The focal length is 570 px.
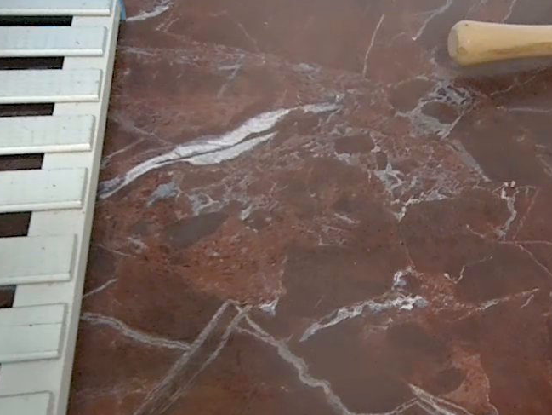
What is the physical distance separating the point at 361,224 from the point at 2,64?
185 mm

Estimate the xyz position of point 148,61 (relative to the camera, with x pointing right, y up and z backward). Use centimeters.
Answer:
(-6.3, 7.0, -33.7)

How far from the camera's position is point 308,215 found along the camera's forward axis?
26.7cm

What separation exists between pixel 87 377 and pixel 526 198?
0.206 metres

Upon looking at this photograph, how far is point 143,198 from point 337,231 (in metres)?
0.088

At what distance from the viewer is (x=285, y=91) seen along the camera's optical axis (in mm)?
321

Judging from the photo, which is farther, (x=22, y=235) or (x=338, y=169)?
(x=338, y=169)

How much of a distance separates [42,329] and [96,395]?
2.8 cm

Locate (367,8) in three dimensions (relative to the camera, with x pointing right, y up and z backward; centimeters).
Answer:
(6.0, 11.4, -36.9)

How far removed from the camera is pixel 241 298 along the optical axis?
0.239m

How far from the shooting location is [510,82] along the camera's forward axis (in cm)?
32.2

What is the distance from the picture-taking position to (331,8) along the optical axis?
1.210 ft

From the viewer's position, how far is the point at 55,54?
313mm

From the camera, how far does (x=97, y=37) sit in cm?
31.9

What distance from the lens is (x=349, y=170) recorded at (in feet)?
0.929

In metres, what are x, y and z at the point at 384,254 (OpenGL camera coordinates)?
(0.049, -0.020, -0.250)

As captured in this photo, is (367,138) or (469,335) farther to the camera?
(367,138)

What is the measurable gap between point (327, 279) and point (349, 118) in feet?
0.320

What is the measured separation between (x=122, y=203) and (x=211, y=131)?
0.186ft

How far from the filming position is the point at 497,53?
31.1cm

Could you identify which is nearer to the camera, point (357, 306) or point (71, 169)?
point (357, 306)

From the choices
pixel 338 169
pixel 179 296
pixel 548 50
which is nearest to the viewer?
pixel 179 296

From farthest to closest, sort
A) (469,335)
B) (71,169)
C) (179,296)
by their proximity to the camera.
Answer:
(71,169) → (179,296) → (469,335)
